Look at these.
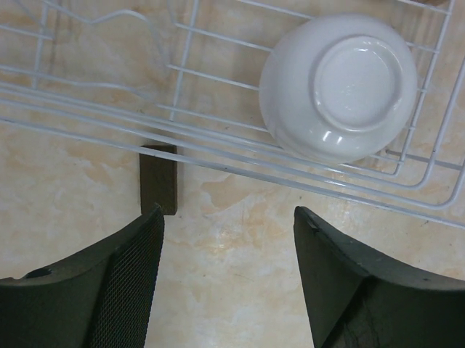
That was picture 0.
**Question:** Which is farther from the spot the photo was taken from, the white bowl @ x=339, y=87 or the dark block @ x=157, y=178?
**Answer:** the dark block

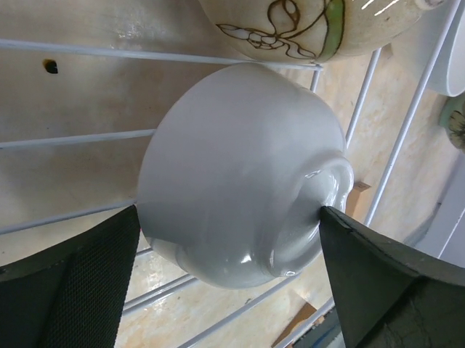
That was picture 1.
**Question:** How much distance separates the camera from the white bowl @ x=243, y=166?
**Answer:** 11.0 centimetres

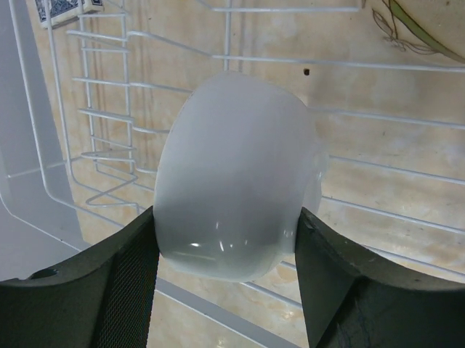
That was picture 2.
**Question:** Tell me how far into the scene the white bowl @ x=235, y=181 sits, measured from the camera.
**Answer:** 12.4 centimetres

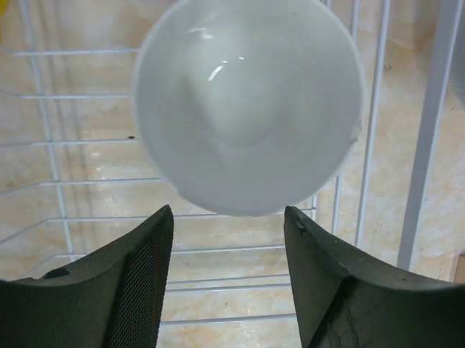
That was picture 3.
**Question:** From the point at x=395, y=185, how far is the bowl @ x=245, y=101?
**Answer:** 14.9 centimetres

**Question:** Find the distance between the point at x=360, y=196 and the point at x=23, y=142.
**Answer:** 27.7 centimetres

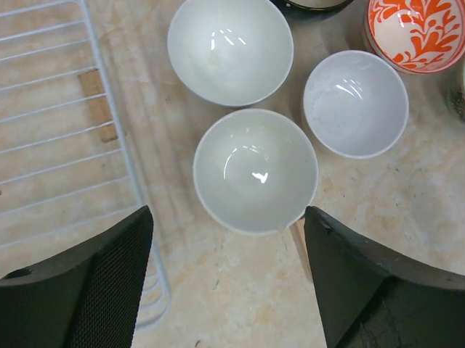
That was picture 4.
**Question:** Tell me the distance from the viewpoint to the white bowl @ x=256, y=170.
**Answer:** 35.3 centimetres

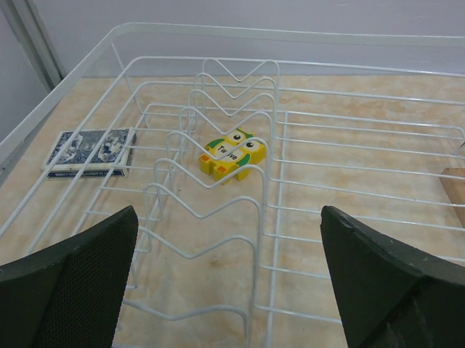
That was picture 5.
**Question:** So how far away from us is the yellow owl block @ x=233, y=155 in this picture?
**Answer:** 33.5 centimetres

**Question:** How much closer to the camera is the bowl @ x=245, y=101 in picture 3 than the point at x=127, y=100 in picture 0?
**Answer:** 3.7 centimetres

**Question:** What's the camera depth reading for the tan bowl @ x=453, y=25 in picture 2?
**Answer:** 12.4 centimetres

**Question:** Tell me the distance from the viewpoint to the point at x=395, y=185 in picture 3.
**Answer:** 27.0 centimetres

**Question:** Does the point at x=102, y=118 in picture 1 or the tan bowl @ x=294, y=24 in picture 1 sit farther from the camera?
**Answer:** the point at x=102, y=118 in picture 1

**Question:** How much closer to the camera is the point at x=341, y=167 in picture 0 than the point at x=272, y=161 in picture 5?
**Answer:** 6.9 centimetres

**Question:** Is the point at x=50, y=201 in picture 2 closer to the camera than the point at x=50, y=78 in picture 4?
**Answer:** no

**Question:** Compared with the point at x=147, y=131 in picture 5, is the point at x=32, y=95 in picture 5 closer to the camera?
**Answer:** no

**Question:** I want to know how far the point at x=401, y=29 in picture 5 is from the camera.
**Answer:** 44.6 centimetres

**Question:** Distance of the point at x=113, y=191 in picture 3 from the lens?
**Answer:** 25.6 centimetres

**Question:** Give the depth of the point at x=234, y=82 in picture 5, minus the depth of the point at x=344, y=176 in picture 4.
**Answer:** 10.5 centimetres

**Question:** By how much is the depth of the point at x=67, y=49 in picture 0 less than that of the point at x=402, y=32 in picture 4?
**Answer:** 10.7 centimetres

